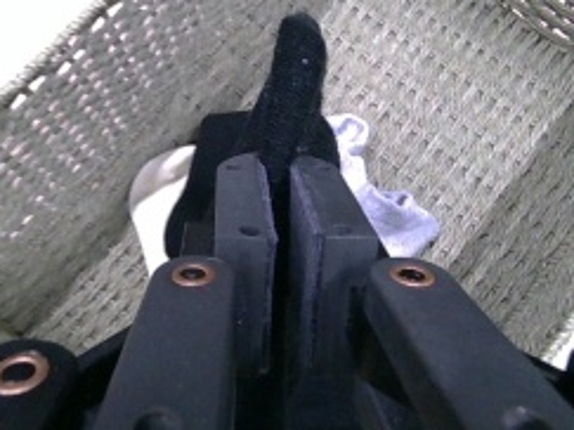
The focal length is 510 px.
camera depth of point column 60, row 69: 23.5 cm
range offset point column 549, row 223 behind point column 164, row 287: 25.6 cm
camera distance point column 523, row 36 minus point column 348, row 287: 27.4 cm
dist point column 164, row 287 to point column 478, row 147: 30.7 cm
direct distance point column 60, row 69–point column 549, row 223: 29.4 cm
point column 121, row 227 camera range: 31.7 cm
point column 478, row 147 camera depth: 34.1 cm
true distance point column 121, row 227 to point column 523, row 36: 30.0 cm
